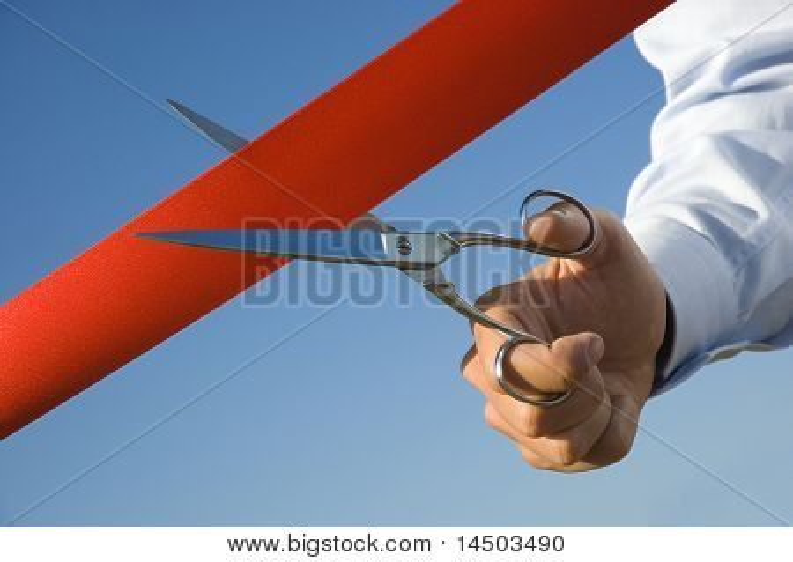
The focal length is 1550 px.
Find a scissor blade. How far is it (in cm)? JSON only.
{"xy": [288, 244], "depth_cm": 65.3}
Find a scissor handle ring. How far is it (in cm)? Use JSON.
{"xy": [517, 390], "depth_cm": 64.5}
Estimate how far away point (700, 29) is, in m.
0.889
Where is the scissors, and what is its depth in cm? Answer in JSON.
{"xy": [388, 252], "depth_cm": 70.3}
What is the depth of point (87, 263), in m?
0.653
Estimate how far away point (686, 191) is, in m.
0.802
